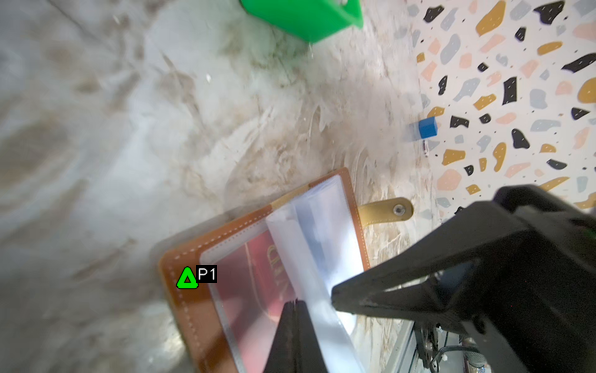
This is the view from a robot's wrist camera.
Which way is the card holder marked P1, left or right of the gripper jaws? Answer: Left
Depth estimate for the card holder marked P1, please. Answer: 8.7 centimetres
